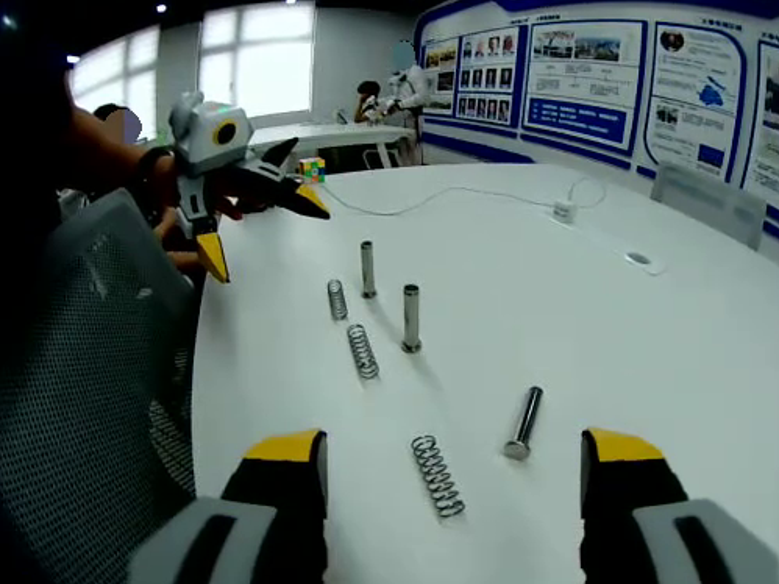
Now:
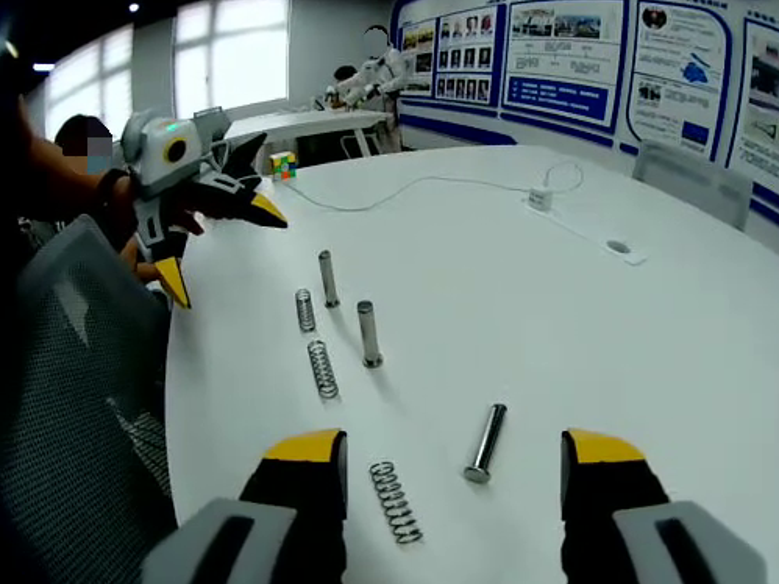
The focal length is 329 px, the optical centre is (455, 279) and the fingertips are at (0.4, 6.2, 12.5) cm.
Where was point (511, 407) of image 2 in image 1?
[545, 391]
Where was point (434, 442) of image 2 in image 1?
[473, 421]
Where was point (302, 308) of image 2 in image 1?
[334, 299]
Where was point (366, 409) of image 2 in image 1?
[405, 390]
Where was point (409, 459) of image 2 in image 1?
[449, 437]
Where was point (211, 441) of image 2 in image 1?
[241, 418]
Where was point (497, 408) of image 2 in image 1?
[534, 390]
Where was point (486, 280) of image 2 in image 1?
[516, 281]
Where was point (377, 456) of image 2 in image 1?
[419, 431]
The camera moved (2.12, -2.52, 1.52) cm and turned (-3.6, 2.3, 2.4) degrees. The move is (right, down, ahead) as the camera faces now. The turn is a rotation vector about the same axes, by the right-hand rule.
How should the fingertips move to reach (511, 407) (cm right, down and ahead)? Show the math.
In image 1: (545, 391)
Lens distortion: small
Corrected for the turn = (545, 391) rotated by (3.6, -2.3, -2.4) degrees = (533, 364)
Parallax in y = 364 − 407 = -43 px
Pixels from centre = 364 − 279 = 85 px
Depth = (focal length × move down − pixels from centre × move ahead) ÷ parallax = (329 × (-2.52) − 85 × 1.52) ÷ (-43) = (-829.08 − 129.2) ÷ (-43) = -958.28 ÷ (-43) = 22.3 cm
Right of the camera ≈ 4.0 cm
Down from the camera ≈ 9.3 cm
Offset = (right, down, depth) − fingertips = (4.0, 9.3, 22.3) − (0.4, 6.2, 12.5) = (3.6, 3.1, 9.8) cm
Would the fingertips close on that exact spot? no
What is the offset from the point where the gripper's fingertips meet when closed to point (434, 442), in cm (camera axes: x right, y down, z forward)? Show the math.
In image 1: (473, 421)
Lens distortion: too large to triangulate
Estimated depth ≈ 19.9 cm
Right of the camera ≈ -1.4 cm
Down from the camera ≈ 10.8 cm
Offset = (right, down, depth) − fingertips = (-1.4, 10.8, 19.9) − (0.4, 6.2, 12.5) = (-1.8, 4.6, 7.4) cm
Would the fingertips close on that exact spot? no
